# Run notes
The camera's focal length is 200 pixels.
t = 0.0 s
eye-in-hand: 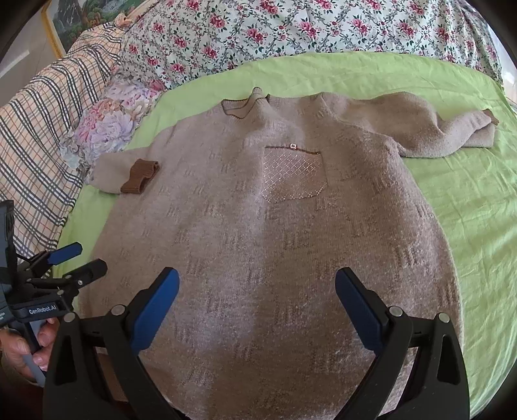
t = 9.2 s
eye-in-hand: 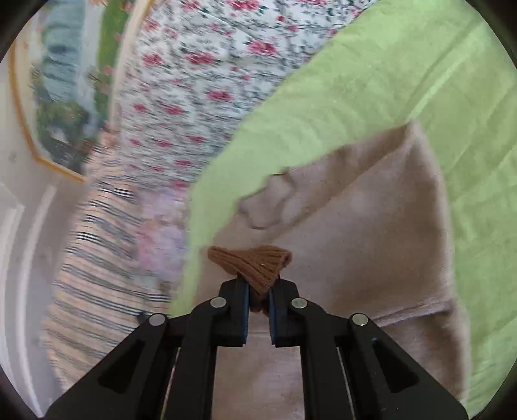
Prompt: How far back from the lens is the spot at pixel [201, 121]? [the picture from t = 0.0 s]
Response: 38.9 centimeters.

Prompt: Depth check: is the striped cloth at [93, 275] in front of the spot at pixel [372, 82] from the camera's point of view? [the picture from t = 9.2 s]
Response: Nope.

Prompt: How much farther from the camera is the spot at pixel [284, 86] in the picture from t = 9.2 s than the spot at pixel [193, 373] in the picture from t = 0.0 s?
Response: 19.1 centimeters.

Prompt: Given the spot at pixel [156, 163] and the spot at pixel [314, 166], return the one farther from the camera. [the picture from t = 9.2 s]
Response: The spot at pixel [156, 163].

